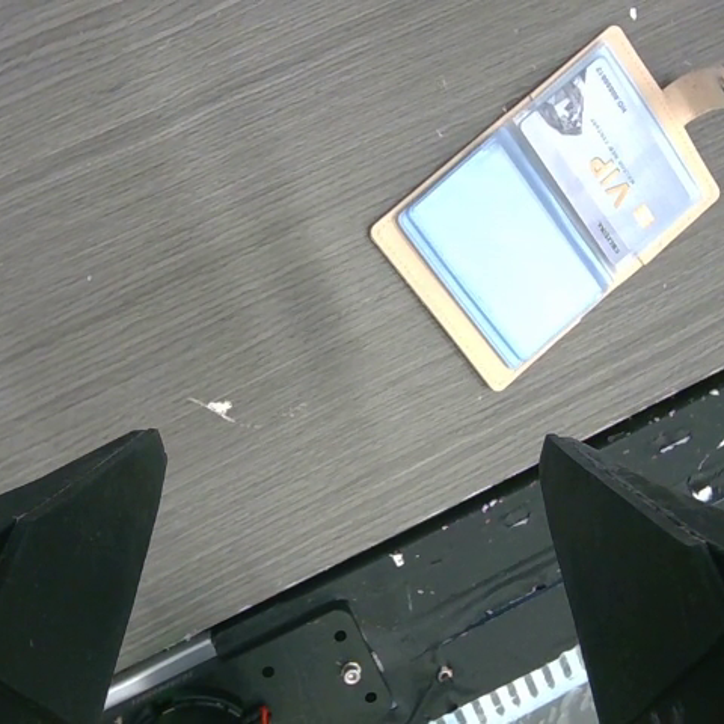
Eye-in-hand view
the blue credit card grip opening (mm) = 93
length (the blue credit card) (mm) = 134
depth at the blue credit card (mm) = 313
